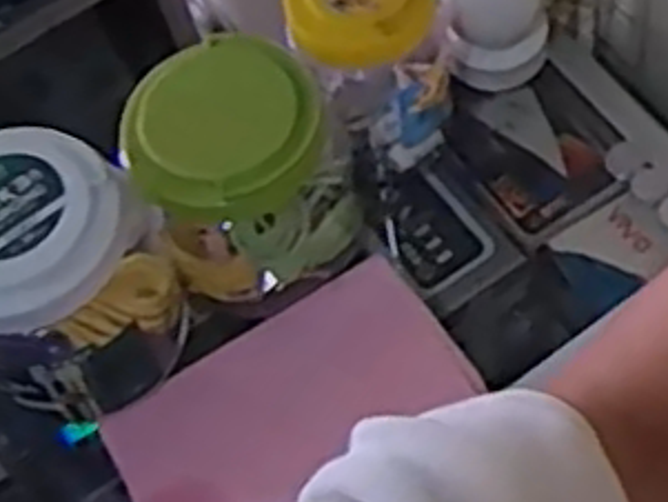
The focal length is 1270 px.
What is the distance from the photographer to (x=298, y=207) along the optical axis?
0.784 metres

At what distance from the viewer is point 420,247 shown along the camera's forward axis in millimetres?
902

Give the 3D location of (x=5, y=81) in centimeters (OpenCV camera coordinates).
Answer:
(-43.3, -22.5, 172.1)

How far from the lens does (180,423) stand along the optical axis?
82.5cm

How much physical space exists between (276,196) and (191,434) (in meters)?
0.175

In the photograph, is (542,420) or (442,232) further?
(442,232)

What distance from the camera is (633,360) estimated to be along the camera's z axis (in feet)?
1.024

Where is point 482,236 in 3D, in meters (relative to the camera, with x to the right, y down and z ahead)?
(0.104, -0.010, 0.887)

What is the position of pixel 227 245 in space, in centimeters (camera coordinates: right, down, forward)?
(-6.4, -0.3, 77.3)

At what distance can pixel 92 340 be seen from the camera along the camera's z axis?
0.755m

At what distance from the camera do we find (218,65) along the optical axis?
75.9 centimetres

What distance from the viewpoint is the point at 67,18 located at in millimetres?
1699

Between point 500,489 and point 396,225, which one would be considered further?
point 396,225

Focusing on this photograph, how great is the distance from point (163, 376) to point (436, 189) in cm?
23.7

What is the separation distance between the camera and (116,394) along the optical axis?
799 millimetres

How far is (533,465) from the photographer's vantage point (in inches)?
11.27

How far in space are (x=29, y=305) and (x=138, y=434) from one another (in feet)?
0.497

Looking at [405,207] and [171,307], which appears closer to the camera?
[171,307]

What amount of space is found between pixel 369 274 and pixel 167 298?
0.137m

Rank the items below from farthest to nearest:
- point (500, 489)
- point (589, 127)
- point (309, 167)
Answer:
1. point (589, 127)
2. point (309, 167)
3. point (500, 489)

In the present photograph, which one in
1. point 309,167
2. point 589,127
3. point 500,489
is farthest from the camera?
point 589,127

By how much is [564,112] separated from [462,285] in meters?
0.144

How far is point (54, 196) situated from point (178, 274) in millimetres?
114
